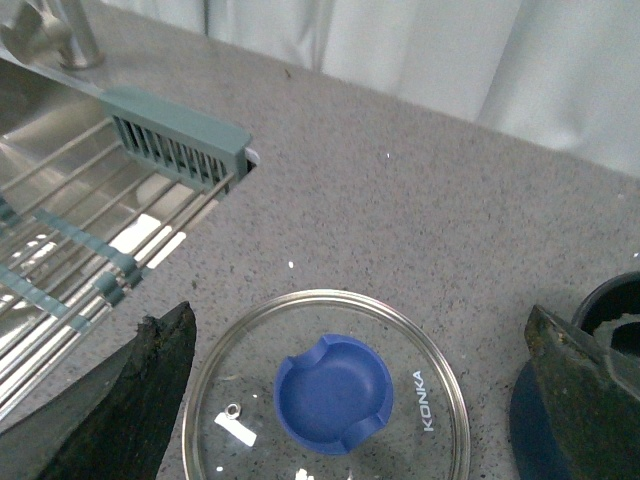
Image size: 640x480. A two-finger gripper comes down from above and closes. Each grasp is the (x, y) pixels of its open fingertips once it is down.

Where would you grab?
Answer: [[257, 391], [402, 427]]

